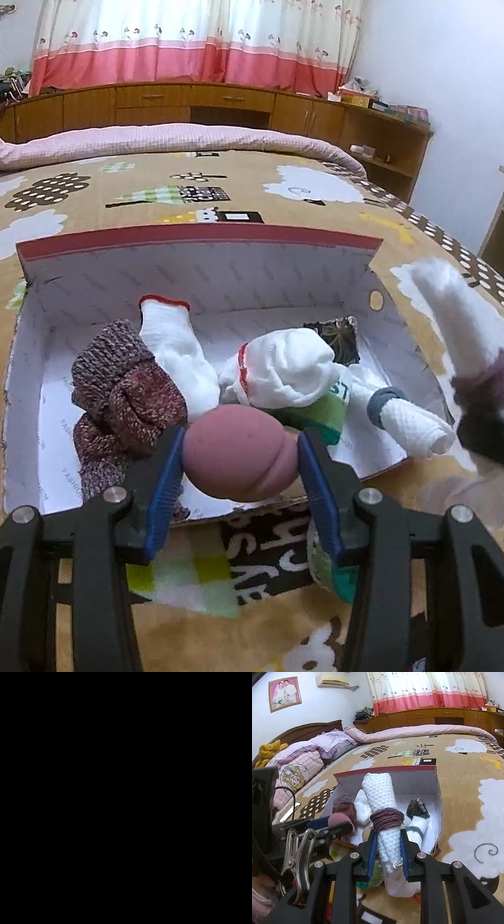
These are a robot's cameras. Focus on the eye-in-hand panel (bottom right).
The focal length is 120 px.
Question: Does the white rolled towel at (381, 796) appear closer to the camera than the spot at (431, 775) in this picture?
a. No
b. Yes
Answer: b

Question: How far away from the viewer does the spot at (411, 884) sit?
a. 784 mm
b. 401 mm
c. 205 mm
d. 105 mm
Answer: d

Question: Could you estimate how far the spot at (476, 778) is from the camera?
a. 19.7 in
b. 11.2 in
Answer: b

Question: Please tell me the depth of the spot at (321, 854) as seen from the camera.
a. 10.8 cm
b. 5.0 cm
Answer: a

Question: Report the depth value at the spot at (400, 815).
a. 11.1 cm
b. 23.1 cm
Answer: a

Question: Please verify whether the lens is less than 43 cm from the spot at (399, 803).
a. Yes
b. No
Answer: a

